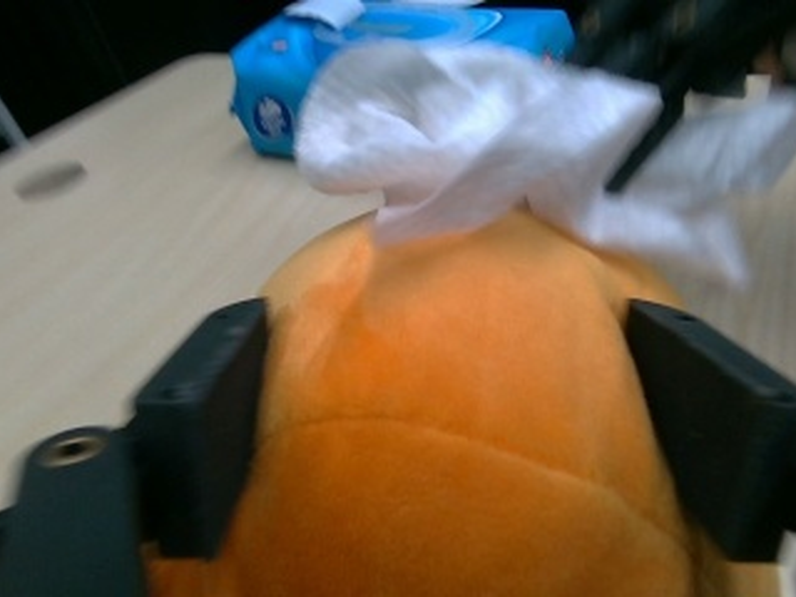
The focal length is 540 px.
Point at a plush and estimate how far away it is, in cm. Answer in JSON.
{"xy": [461, 476], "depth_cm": 7.0}
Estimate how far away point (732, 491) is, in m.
0.069
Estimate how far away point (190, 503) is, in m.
0.065
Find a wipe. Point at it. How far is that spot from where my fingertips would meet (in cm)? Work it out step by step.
Where the fingertips would meet: at (443, 334), depth ≈ 11.4 cm
Wipe: at (481, 130), depth ≈ 10.8 cm
Ahead = object depth − fingertip depth = 10.8 − 11.4 = -0.6 cm
Right of the fingertips ≈ 0.7 cm
Down from the fingertips ≈ -4.1 cm
Total distance = √(ahead² + right² + down²) = √((-0.6)² + 0.7² + (-4.1)²) = 4.2 cm
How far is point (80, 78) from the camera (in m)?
1.626
